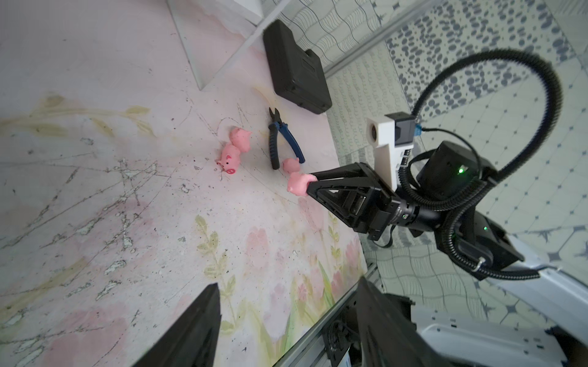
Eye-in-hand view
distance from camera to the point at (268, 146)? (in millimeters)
466 millimeters
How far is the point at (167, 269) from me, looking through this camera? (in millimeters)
247 millimeters
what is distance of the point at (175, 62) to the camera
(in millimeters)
343 millimeters
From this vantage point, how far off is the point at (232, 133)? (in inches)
14.8 inches
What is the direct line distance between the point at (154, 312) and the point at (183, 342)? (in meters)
0.218 meters
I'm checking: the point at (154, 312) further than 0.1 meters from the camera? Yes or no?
yes
